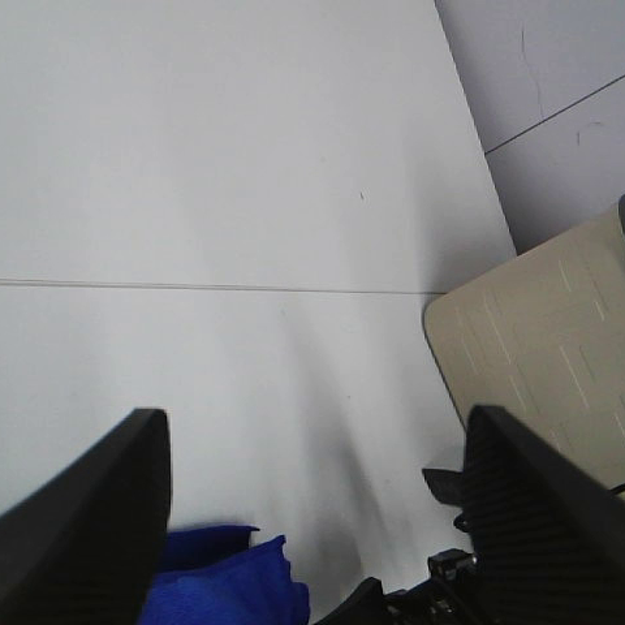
so is the towel at [228, 573] left of the tool tip or what
Answer yes or no.
Yes
How far ahead of the fingertips is the towel at [228, 573], measured along the gripper's pointing direction? Answer in a sentence.
Along the tool axis, the towel at [228, 573] sits beyond the tool tip by 15.9 cm.
